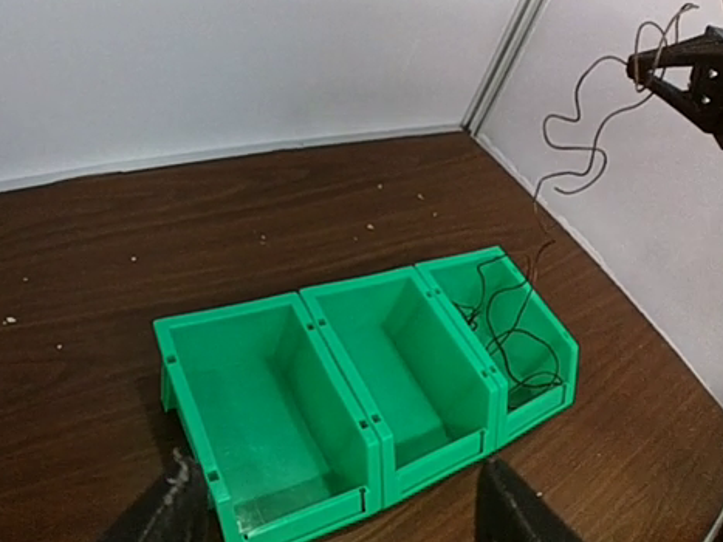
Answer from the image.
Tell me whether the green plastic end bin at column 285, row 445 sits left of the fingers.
Yes

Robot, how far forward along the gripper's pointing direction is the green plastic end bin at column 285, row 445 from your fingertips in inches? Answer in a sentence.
Ignoring sideways offset, the green plastic end bin at column 285, row 445 is ahead of the fingertips along the gripper's pointing direction by 8.7 inches.

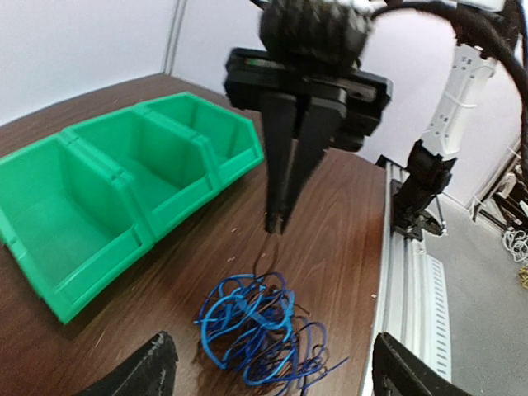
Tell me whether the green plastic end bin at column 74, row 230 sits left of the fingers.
Yes

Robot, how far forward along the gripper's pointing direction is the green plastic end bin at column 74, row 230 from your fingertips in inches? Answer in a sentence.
Ignoring sideways offset, the green plastic end bin at column 74, row 230 is ahead of the fingertips along the gripper's pointing direction by 6.3 inches.

